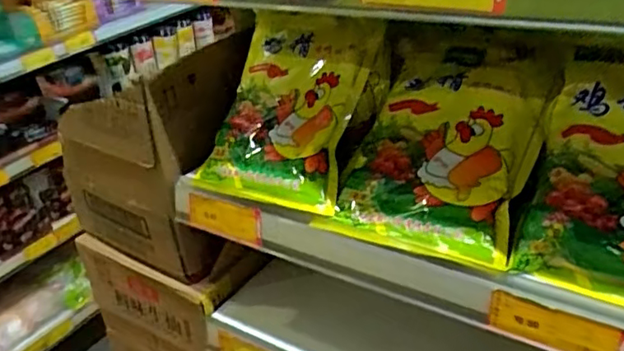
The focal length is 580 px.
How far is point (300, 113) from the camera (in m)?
0.587
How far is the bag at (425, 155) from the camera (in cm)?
54.3
